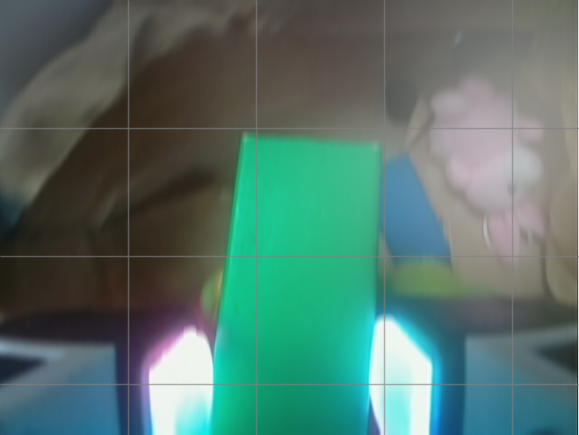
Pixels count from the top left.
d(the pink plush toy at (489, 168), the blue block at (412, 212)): 4.3cm.
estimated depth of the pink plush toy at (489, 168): 14.4cm.
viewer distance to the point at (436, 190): 17.5cm.
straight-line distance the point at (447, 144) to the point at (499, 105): 3.0cm.
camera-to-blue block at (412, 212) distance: 16.1cm.
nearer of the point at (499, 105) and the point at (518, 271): The point at (499, 105).
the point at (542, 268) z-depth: 16.6cm.
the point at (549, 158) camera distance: 13.7cm.
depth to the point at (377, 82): 16.9cm.
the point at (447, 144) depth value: 14.9cm.
